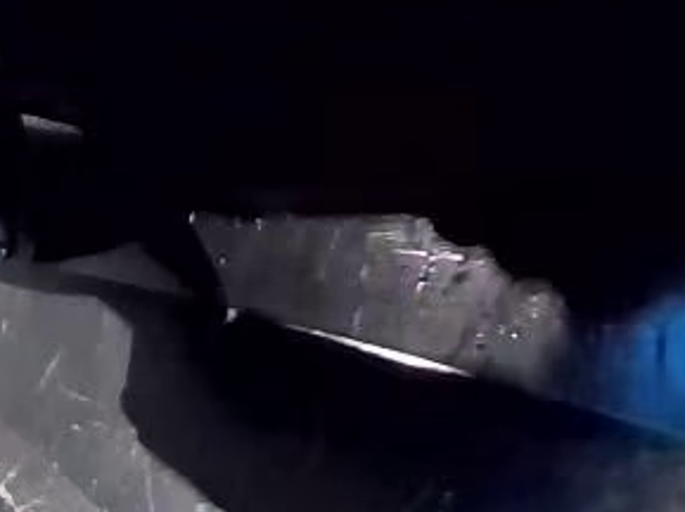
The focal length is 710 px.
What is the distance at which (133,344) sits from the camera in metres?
0.096

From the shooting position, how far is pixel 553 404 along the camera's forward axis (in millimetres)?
62

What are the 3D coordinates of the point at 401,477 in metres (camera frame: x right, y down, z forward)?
(0.006, 0.020, 0.064)

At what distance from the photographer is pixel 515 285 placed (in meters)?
0.067

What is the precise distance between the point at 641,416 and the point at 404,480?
0.021 m

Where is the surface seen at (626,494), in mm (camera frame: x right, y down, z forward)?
(22, 18, 55)

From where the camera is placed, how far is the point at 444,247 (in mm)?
72

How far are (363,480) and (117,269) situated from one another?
0.167ft

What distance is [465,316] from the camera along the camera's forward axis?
0.068 meters

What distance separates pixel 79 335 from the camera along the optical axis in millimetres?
103

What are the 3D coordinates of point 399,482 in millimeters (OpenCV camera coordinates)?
(5, 21, 64)

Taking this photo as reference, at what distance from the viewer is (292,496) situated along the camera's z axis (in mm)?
70

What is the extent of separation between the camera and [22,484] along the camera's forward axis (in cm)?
9.3

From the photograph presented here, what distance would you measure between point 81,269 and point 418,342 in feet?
0.192

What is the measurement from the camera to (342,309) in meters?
0.077
